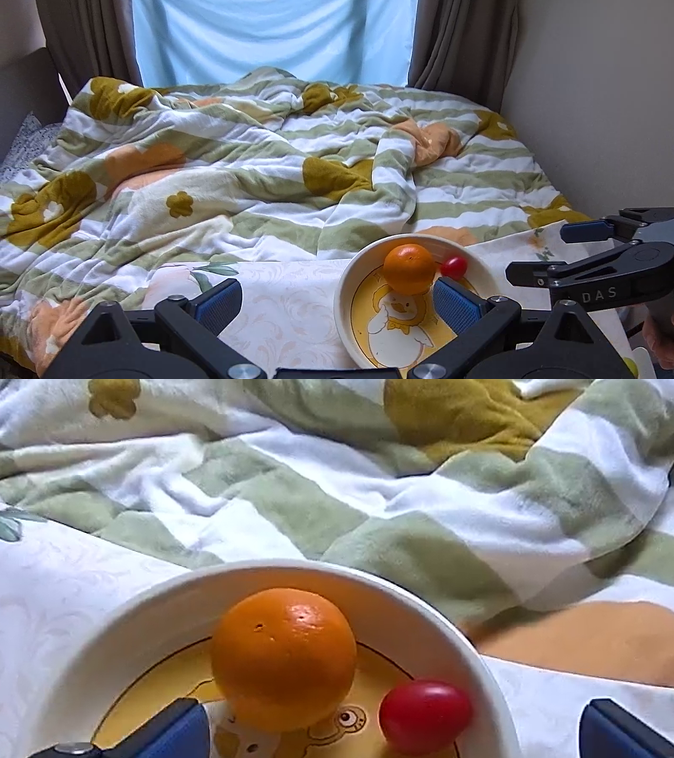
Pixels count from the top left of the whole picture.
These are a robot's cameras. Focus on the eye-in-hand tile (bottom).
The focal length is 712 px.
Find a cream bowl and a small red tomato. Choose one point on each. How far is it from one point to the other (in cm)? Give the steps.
Cream bowl: pixel (498, 716), depth ~ 25.6 cm
Small red tomato: pixel (424, 716), depth ~ 26.4 cm
Gap in the image plane ~ 2.7 cm
Depth gap = 26.4 - 25.6 = 0.8 cm
Total distance = sqrt(gap in the image plane**2 + depth gap**2) = sqrt(2.7**2 + 0.8**2) = 2.8 cm
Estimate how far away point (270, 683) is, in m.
0.258
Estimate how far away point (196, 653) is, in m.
0.311
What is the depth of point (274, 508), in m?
0.622
